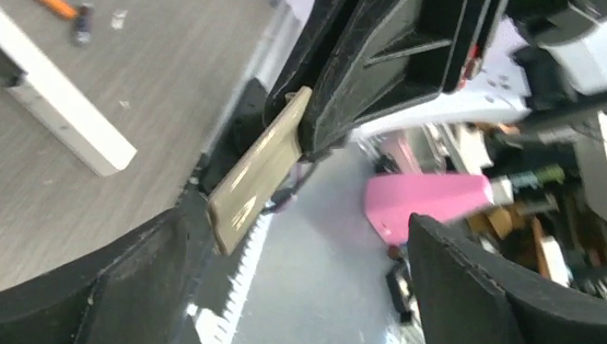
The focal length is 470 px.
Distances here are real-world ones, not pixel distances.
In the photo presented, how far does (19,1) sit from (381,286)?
26.02 inches

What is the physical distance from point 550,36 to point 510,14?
31 mm

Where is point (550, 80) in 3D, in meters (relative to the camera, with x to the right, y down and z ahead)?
(0.257, -0.095, 0.486)

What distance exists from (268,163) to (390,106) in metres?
0.07

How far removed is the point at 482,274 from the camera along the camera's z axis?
91mm

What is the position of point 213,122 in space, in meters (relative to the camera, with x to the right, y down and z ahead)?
(-0.104, -0.058, 0.548)

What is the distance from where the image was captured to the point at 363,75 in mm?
168

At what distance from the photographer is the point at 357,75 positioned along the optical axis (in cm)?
16.3

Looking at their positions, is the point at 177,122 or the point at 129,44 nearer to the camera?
the point at 129,44

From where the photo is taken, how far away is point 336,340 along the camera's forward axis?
655mm

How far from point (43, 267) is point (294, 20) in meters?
0.57

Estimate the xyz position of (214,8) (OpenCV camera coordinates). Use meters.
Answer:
(-0.114, -0.210, 0.600)

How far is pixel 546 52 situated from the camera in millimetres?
490

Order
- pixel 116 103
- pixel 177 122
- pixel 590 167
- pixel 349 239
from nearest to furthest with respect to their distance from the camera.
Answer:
pixel 116 103 → pixel 177 122 → pixel 349 239 → pixel 590 167

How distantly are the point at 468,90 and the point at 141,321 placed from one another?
44.3 cm

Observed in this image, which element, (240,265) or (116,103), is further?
(240,265)

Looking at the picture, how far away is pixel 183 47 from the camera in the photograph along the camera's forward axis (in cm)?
53.1

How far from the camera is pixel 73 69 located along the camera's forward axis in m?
0.40

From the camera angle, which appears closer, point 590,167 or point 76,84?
point 76,84

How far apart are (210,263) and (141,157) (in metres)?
0.13

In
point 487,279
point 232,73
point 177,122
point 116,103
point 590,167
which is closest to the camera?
point 487,279

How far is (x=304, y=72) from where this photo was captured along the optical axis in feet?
0.52

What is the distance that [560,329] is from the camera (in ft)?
0.20
